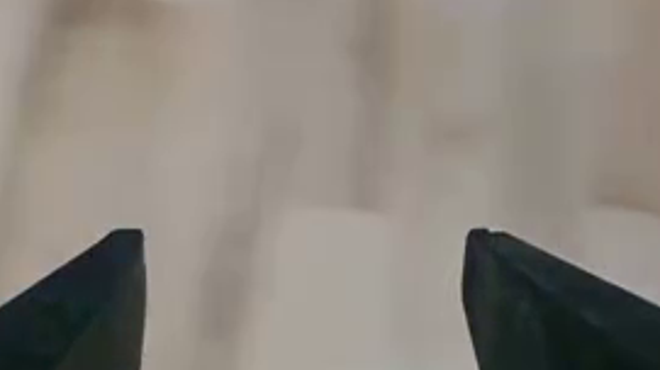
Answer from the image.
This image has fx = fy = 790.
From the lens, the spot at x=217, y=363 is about 31.1 cm away.
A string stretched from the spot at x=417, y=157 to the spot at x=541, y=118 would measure 5.9 cm.
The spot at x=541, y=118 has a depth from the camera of 36.1 cm.
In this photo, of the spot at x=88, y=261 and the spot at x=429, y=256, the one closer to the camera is the spot at x=88, y=261.
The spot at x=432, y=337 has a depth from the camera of 31.6 cm.
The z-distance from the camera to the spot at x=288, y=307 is 32.1 cm.
